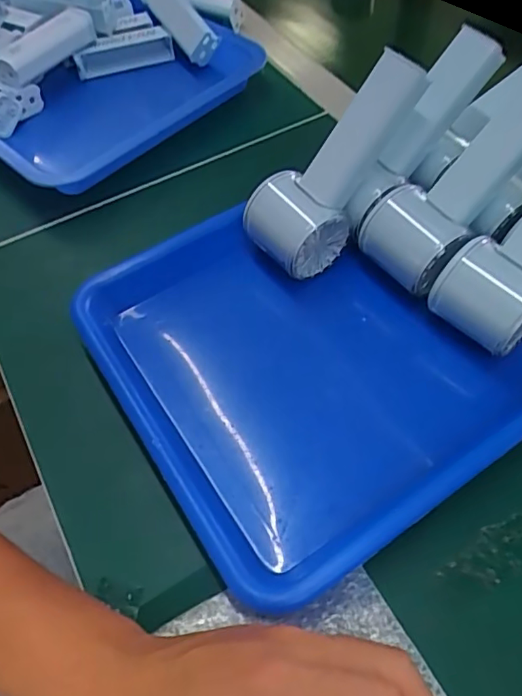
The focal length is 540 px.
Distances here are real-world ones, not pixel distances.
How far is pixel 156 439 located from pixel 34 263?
0.209m

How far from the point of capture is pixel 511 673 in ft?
0.868

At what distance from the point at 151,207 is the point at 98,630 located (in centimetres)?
35.2

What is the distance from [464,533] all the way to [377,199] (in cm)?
22.0

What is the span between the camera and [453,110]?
0.376 meters

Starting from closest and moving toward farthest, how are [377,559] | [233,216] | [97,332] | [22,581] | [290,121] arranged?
[22,581], [377,559], [97,332], [233,216], [290,121]

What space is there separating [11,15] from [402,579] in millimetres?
616

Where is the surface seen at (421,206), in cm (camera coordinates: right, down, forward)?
(10.8, -9.5, 36.6)

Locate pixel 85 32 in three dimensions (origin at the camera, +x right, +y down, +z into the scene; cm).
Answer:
(-17.5, -31.6, 54.3)

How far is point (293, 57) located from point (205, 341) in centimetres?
50.7

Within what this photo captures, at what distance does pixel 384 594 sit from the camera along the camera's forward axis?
0.281m

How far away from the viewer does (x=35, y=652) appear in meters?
0.236

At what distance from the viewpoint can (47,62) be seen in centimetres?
52.9

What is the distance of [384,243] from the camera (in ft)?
1.258

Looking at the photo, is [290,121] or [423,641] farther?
[290,121]

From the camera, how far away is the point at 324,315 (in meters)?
0.410

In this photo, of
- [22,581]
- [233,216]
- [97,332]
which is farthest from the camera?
[233,216]

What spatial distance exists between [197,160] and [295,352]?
7.89 inches

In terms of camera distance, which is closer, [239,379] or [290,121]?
[239,379]

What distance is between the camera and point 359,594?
280 mm

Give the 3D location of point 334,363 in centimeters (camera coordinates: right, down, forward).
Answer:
(5.6, 1.2, 41.4)

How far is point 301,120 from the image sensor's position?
1.693 feet

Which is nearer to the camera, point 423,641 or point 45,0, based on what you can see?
point 423,641
